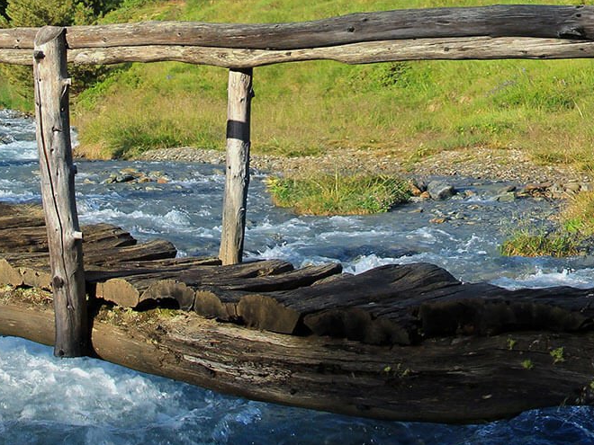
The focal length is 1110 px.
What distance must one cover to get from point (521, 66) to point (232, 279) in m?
21.5

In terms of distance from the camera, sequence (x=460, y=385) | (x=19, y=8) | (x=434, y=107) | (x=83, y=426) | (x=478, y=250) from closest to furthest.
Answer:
(x=460, y=385) → (x=83, y=426) → (x=478, y=250) → (x=434, y=107) → (x=19, y=8)

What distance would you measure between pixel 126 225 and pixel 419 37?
8516 millimetres

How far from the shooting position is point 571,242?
39.7 feet

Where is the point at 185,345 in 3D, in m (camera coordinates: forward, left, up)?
(5.31, 0.53, -0.59)

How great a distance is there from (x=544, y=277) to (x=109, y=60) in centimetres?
584

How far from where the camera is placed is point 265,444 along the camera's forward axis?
6822 mm

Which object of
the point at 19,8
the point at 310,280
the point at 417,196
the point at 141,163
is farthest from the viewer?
the point at 19,8

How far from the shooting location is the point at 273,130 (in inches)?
939

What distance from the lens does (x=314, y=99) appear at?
89.1ft

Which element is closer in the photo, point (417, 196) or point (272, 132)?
point (417, 196)

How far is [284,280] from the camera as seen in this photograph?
18.5 ft

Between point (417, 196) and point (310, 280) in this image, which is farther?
point (417, 196)

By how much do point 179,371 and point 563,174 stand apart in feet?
41.9

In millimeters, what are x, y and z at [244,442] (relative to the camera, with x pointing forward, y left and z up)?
(6812, 326, -1337)

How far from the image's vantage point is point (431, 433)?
7196 millimetres

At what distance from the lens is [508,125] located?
2235 cm

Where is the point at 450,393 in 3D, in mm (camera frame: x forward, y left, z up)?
(4859, -620, -713)

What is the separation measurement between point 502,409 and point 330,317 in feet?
2.59

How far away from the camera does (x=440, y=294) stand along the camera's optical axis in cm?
542

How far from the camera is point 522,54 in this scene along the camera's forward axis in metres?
4.86

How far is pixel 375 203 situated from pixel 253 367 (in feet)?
31.6

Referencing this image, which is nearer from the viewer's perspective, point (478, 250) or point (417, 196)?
point (478, 250)
